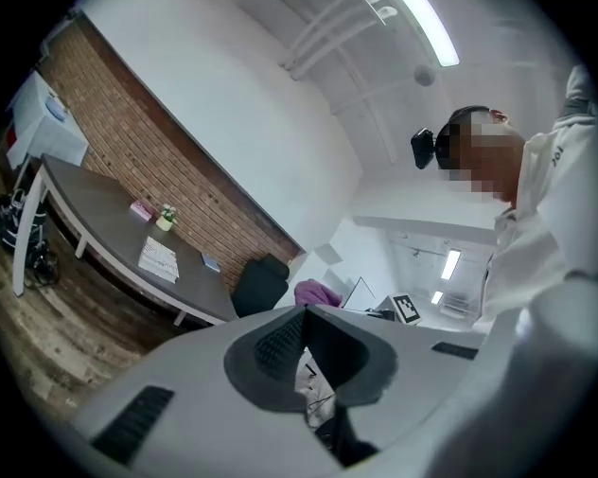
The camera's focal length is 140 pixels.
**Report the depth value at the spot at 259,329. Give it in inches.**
Depth: 2.8 inches.

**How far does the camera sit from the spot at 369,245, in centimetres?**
The depth is 253.9 centimetres.

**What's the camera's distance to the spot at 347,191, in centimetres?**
Close to 195.5 centimetres.

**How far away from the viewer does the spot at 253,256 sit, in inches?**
57.5 inches from the camera.

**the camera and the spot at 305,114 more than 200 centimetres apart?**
No

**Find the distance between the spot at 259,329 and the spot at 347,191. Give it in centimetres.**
My estimate is 215.2 centimetres.

